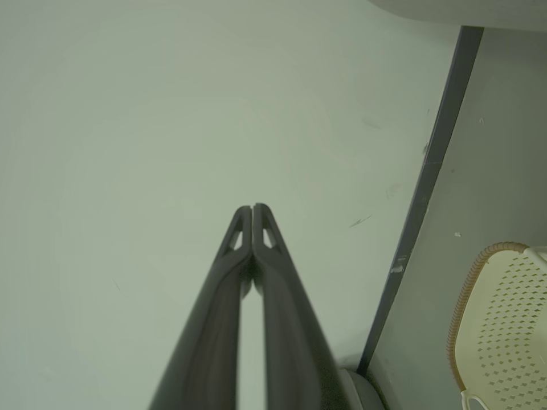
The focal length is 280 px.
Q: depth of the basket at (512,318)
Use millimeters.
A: 467 millimetres
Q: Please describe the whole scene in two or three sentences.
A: A robot gripper with two dark fingers, closed at the tips, reaches over a large, plain pale surface with a dark edge. To the right of that edge is a grey area with part of a cream basket full of small holes. Rounded pale or grey objects are partly visible at the top right and near the bottom.
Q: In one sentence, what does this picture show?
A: It shows a closed two-fingered gripper above a bare pale surface, with part of a cream perforated basket off to one side.
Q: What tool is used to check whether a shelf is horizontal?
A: A spirit level
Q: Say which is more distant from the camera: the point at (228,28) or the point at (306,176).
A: The point at (306,176)
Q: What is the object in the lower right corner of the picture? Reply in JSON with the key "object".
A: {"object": "basket"}
